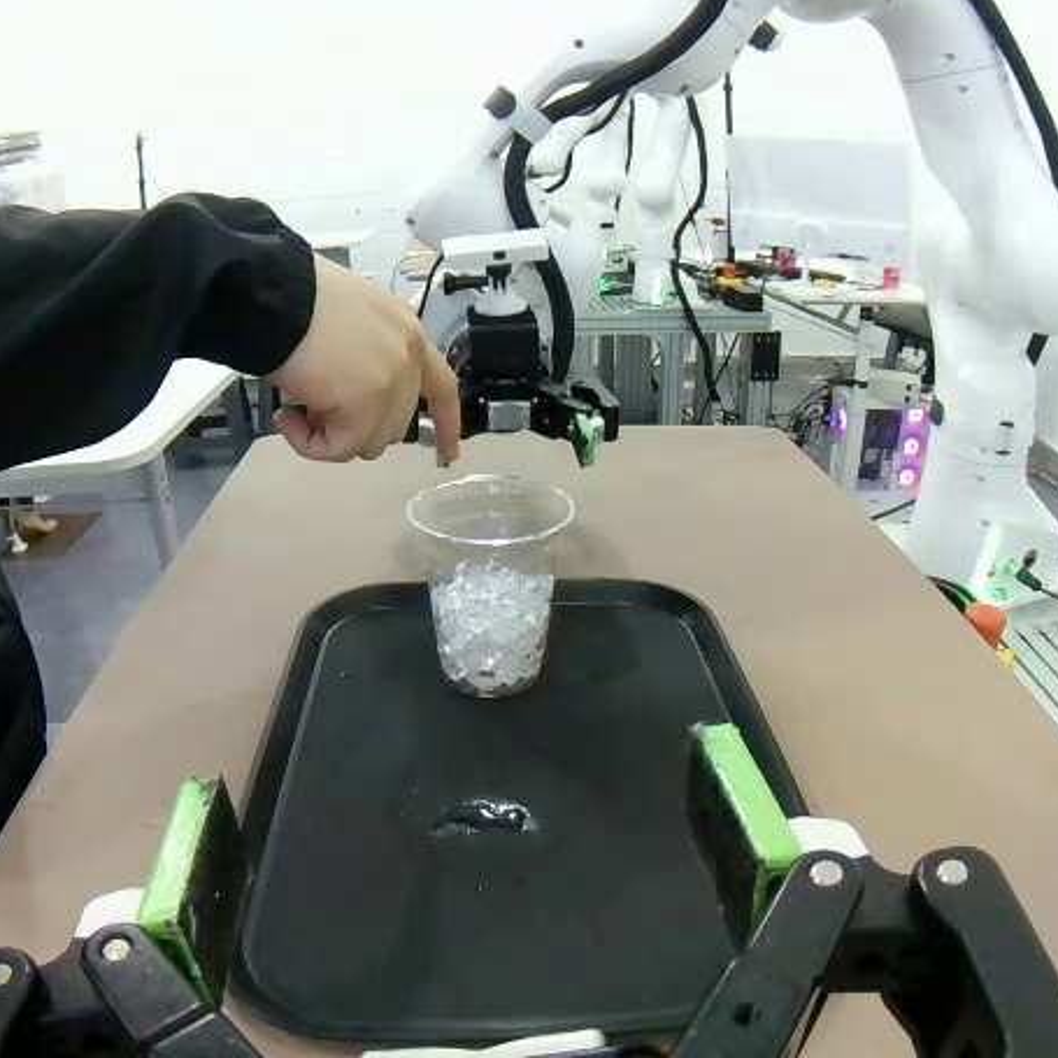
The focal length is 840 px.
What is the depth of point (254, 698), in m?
0.483
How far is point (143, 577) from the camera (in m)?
2.588
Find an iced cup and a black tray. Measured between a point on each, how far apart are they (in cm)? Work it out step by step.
Iced cup: pixel (512, 580), depth ≈ 42.9 cm
Black tray: pixel (394, 931), depth ≈ 32.5 cm
Difference in the image plane ≈ 15.3 cm
Depth difference = 42.9 − 32.5 = 10.4 cm
Distance = √(difference in the image plane² + depth difference²) = √(15.3² + 10.4²) = 18.5 cm
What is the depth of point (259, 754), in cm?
41.3
